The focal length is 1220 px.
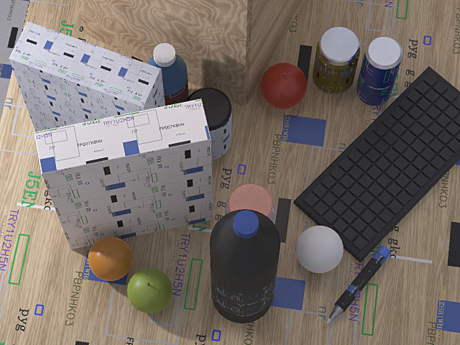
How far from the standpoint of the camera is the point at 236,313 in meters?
1.667

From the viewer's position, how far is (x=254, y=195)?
1.679 meters

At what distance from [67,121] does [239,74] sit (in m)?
0.254

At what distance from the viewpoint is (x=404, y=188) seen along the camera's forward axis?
1.776m

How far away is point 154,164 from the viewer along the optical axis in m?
1.527

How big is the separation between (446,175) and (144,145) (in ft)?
1.726

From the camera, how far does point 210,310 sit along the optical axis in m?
1.724

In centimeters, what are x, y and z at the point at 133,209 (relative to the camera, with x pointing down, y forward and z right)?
(5.0, 165.9, -13.1)

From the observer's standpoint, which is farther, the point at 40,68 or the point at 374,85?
the point at 374,85

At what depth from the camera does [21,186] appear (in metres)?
1.790

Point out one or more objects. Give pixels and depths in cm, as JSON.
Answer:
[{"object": "keyboard", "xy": [388, 166], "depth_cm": 178.9}, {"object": "bottle", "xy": [244, 264], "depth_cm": 148.7}]

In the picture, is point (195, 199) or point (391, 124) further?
point (391, 124)

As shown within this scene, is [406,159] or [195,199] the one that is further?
[406,159]

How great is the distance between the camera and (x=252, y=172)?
5.905ft

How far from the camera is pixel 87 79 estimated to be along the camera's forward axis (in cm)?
153.9

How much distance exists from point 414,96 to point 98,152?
22.03 inches

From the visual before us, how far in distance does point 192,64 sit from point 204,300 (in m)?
0.345

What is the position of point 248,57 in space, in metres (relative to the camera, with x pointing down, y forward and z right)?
(-0.159, 1.697, 0.025)
